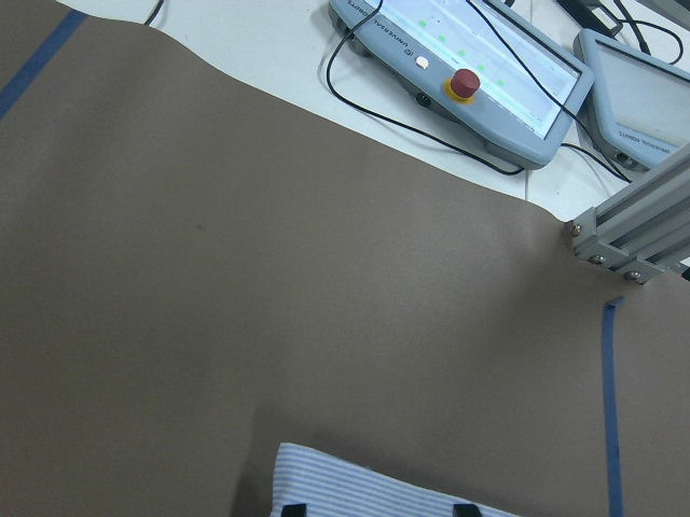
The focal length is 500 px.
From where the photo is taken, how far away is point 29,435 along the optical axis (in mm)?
207

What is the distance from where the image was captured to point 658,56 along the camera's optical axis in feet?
2.59

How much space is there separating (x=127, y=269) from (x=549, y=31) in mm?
707

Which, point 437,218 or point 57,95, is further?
point 437,218

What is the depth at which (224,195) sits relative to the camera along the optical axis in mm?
291

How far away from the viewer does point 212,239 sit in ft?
0.91

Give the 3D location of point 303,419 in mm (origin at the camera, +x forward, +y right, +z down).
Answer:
(251, -21, 79)

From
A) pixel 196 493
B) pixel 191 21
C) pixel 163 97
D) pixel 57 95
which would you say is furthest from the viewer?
pixel 191 21

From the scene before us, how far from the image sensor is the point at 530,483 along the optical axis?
27.9cm

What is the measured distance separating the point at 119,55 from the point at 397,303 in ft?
0.75

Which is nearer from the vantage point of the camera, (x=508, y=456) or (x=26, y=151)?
(x=26, y=151)

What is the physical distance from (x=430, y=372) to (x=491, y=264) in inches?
3.73

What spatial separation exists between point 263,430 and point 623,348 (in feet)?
0.85

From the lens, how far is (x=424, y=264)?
0.32 meters

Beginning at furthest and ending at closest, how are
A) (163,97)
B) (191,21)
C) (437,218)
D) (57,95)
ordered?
(191,21) → (437,218) → (163,97) → (57,95)

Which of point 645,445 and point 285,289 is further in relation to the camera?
point 645,445

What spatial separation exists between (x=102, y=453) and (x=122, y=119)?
0.18m

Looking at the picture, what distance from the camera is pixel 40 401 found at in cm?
21.4

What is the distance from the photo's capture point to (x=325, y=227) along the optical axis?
0.31 metres

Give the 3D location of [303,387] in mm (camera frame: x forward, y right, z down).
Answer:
(258, -22, 65)

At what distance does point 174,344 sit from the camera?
244 millimetres

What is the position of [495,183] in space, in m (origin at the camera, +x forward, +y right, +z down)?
(0.538, 0.161, -0.084)

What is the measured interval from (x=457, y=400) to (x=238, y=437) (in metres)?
0.12
